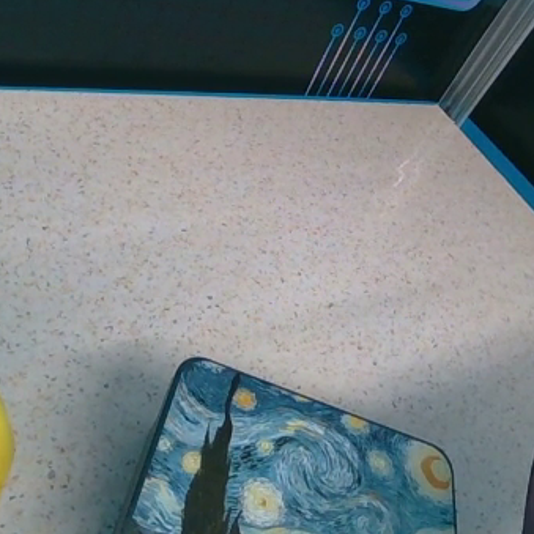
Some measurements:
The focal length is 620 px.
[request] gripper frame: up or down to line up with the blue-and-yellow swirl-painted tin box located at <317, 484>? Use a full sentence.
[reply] In the gripper frame, the vertical direction toward the blue-and-yellow swirl-painted tin box located at <317, 484> is down.
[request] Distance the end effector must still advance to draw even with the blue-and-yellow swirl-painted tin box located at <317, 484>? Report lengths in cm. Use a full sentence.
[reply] The forward offset of the blue-and-yellow swirl-painted tin box located at <317, 484> from the gripper's fingertips along the gripper's axis is 14.9 cm.
